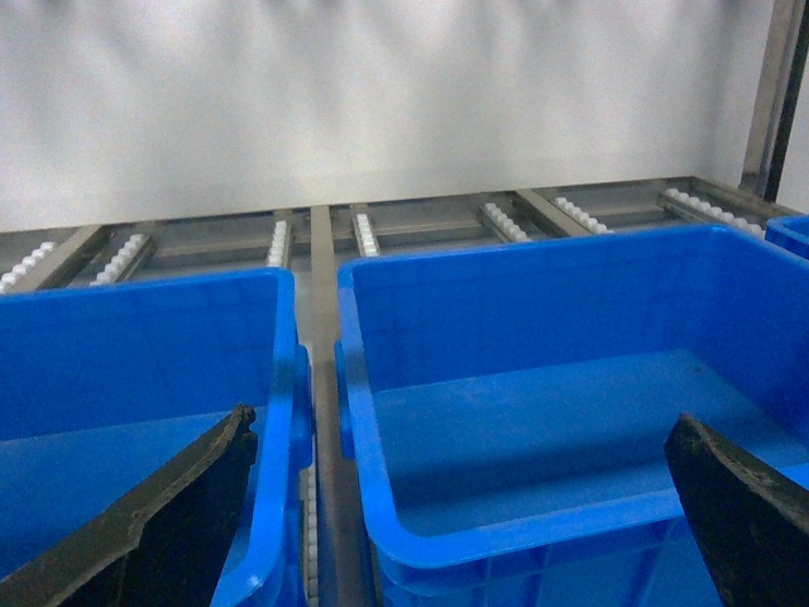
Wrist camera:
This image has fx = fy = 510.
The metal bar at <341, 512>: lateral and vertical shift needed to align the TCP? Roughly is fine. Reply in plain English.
You point straight at the metal bar at <341, 512> after moving 7 centimeters left and 28 centimeters down.
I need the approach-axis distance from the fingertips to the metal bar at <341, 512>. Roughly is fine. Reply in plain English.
In the pointing direction, the distance still to close between the jaws and the metal bar at <341, 512> is 20 centimeters.
